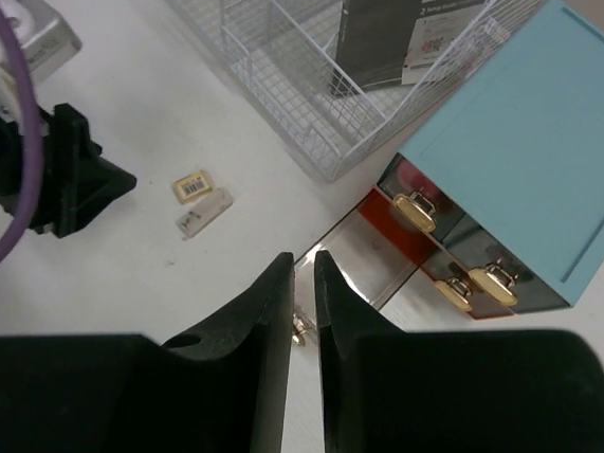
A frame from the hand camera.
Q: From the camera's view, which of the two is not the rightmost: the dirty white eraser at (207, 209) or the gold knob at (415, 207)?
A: the dirty white eraser
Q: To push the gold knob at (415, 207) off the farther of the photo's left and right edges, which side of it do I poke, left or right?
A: right
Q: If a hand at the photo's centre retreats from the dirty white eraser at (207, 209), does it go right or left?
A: right
